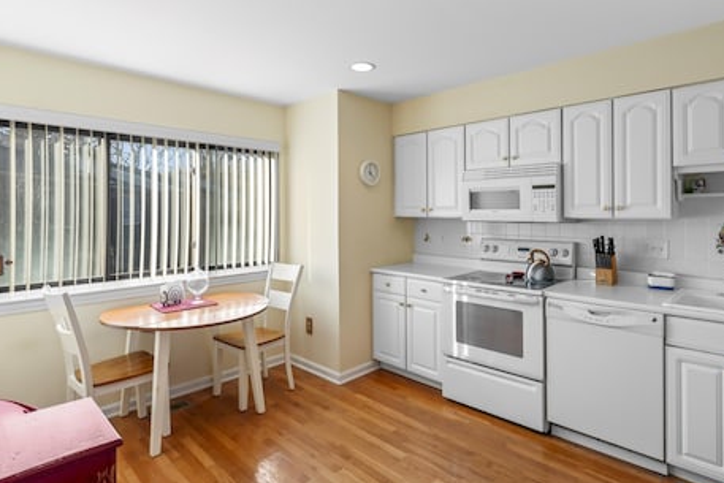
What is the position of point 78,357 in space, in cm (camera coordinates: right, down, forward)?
(-156, 62, 248)

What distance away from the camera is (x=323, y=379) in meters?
3.67

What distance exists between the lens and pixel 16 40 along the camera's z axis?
246 centimetres

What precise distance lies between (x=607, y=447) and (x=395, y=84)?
2.81 meters

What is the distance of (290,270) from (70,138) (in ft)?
5.96

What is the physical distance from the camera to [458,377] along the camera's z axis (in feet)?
10.3

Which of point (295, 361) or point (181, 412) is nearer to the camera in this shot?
point (181, 412)

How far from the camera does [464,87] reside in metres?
3.32

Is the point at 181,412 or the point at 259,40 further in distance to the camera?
the point at 181,412

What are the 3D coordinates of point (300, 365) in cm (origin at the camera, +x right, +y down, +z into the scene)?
(-54, 108, 393)

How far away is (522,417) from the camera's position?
279cm

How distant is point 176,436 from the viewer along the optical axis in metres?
2.80

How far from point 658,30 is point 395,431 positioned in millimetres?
2870

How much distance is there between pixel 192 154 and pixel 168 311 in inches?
49.9

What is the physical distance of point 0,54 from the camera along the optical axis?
8.32 ft

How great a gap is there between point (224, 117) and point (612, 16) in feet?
9.42

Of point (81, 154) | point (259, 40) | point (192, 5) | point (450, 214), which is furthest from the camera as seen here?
point (450, 214)

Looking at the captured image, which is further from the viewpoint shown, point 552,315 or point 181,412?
point 181,412

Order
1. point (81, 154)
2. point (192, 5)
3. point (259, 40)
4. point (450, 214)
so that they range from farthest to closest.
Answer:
1. point (450, 214)
2. point (81, 154)
3. point (259, 40)
4. point (192, 5)

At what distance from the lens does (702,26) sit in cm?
218

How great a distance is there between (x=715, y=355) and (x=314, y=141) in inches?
120

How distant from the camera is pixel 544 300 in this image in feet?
8.74

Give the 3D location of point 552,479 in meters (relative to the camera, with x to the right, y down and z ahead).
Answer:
(1.00, 1.23, 2.30)
